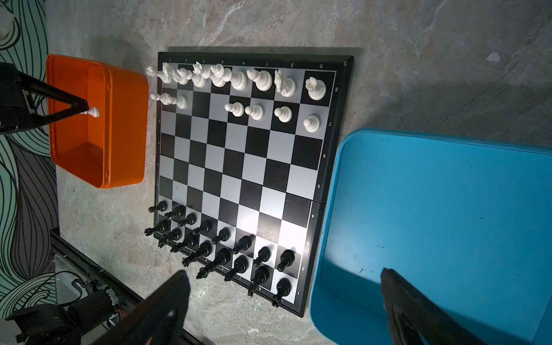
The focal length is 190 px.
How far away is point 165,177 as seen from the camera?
0.31m

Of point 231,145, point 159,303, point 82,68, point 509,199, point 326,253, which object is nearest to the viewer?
point 159,303

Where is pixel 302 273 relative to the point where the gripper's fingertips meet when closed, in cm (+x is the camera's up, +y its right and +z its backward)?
(-6.6, 2.4, -13.9)

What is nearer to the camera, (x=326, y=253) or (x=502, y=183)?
(x=502, y=183)

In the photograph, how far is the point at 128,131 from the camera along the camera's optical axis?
0.32m

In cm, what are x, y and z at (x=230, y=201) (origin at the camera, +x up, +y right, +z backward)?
(-4.0, -7.2, -26.4)

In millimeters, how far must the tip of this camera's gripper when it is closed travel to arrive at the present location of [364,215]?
146

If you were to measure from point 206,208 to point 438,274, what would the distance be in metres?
0.28

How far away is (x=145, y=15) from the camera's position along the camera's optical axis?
0.31 metres

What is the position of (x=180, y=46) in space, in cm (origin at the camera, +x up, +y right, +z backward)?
(17.3, -15.4, -29.0)

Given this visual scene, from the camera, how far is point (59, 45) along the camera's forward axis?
42.5 centimetres

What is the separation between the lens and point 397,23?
0.18 metres

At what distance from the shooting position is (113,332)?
0.207 ft

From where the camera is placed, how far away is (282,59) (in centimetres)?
21.3

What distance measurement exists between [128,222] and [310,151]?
1.350 feet

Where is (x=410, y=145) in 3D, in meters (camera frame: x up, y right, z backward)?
(0.022, 0.121, -0.187)

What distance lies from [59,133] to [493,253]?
26.20 inches

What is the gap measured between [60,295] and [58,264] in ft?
0.31

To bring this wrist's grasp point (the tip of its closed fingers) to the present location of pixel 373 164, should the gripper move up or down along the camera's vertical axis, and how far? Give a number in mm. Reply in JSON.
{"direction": "up", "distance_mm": 56}

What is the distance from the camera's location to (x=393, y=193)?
0.647 ft

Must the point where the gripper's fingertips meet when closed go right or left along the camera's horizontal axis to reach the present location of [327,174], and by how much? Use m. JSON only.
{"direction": "right", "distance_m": 0.048}

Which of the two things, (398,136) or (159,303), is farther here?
(398,136)

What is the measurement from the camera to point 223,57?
0.24 meters

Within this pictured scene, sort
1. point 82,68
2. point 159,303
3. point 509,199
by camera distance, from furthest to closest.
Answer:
point 82,68 → point 509,199 → point 159,303

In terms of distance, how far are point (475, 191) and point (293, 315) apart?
0.809 feet

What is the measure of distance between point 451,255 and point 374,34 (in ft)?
0.70

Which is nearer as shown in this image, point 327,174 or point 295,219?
point 327,174
